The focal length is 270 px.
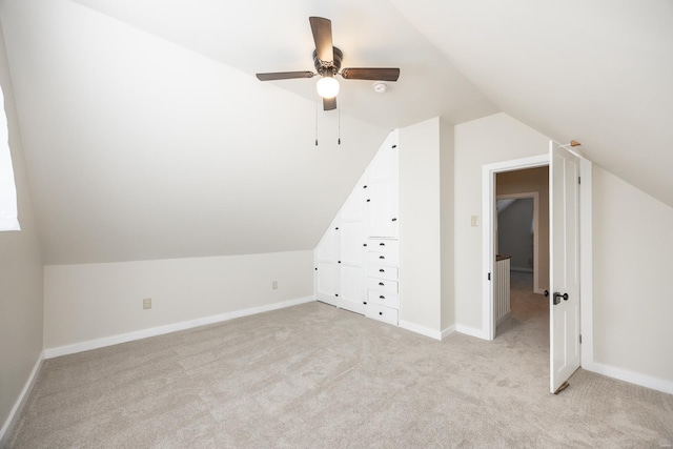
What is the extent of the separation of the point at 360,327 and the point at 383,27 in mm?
3129

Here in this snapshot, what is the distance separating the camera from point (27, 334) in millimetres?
2225

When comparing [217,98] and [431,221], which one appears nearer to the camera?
[217,98]

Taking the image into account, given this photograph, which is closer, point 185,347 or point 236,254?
point 185,347

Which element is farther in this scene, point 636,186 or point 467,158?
point 467,158

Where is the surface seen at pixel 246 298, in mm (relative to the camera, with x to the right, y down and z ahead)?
(-1350, 1105, 4121)

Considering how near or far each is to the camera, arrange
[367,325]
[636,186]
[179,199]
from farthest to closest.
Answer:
[367,325], [179,199], [636,186]

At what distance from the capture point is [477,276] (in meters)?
3.18

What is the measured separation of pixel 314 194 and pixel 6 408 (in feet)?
10.5

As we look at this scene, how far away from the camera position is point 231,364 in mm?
2617

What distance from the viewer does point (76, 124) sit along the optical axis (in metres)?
2.05

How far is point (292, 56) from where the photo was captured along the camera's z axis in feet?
6.76

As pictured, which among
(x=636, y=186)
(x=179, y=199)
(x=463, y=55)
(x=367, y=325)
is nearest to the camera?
(x=463, y=55)

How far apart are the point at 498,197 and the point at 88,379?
6774mm

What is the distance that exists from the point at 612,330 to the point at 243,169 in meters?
3.76

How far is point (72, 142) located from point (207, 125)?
0.99 meters

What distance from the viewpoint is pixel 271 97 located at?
8.27 feet

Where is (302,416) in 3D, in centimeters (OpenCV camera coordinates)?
(-23, 131, 187)

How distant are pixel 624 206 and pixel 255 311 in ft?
14.3

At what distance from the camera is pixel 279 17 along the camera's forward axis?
1679mm

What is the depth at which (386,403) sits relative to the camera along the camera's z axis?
200 centimetres

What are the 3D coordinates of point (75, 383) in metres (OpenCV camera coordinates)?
(-2.18, 1.33, 2.29)

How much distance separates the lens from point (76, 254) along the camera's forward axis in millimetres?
2887
